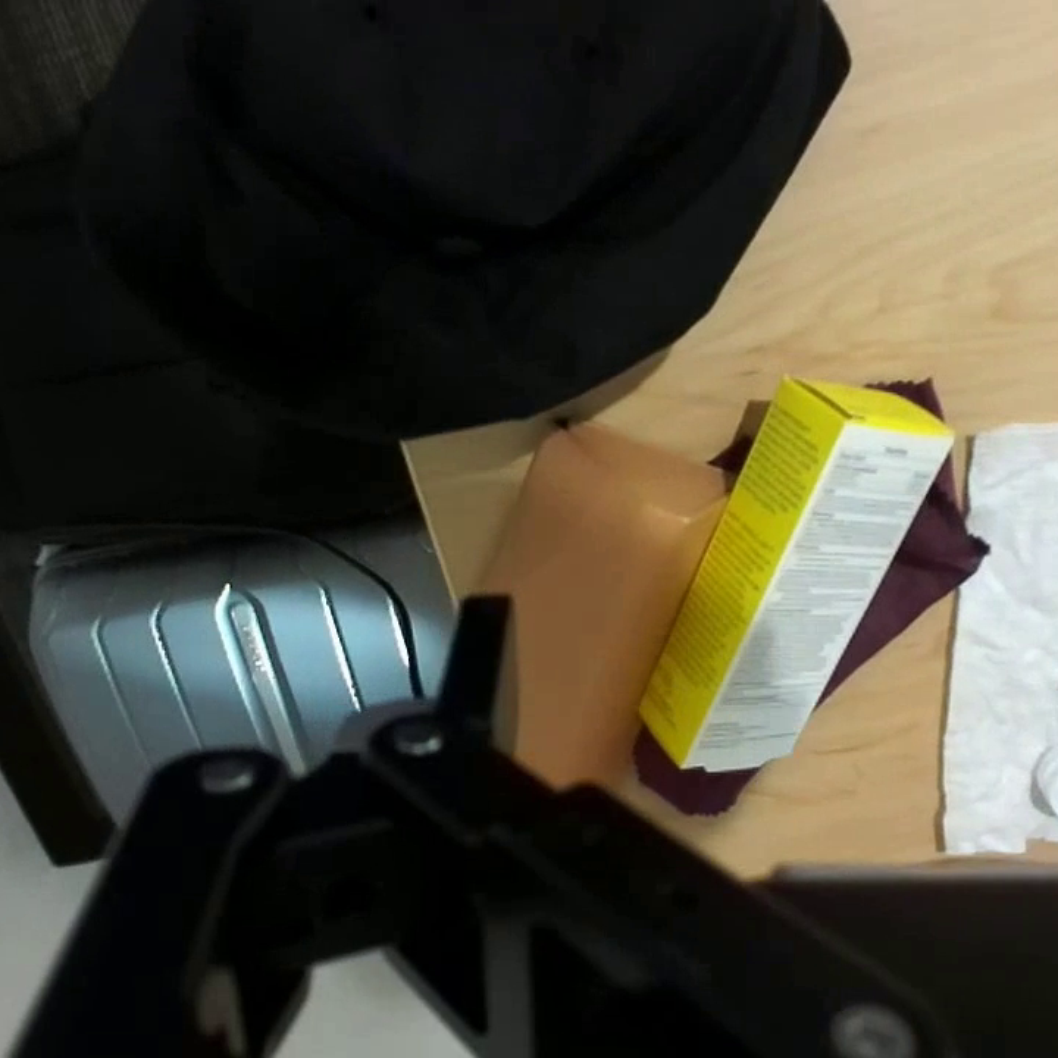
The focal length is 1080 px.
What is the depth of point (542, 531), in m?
0.35
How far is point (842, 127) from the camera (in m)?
0.34
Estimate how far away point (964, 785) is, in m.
0.42
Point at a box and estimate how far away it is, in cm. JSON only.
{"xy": [850, 453], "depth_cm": 31.4}
